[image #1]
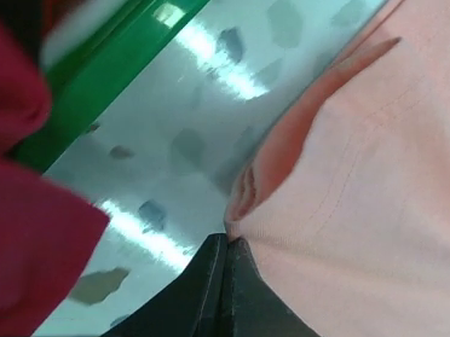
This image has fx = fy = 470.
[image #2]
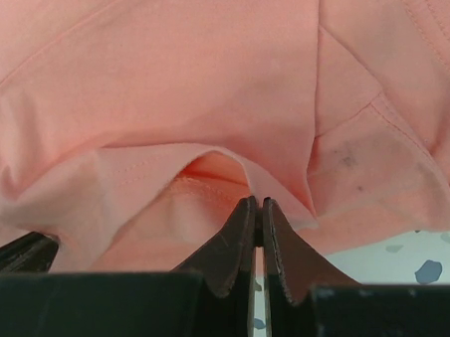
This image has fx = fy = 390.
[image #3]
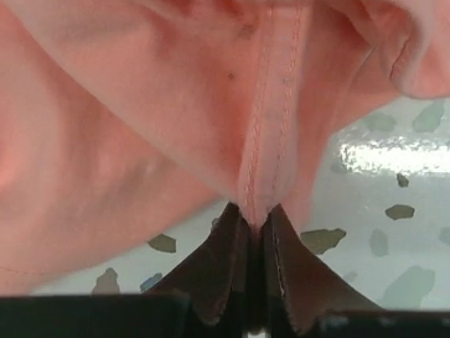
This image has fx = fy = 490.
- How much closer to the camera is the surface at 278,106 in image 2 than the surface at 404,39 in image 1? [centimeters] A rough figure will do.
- 3 centimeters.
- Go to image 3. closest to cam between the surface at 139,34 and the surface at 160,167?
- The surface at 139,34.
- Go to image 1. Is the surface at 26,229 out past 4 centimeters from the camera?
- Yes.
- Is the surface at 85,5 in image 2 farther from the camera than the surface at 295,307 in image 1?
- No.
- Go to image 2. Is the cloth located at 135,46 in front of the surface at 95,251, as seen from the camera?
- Yes.
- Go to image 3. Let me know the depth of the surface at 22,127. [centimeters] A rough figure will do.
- 17 centimeters.
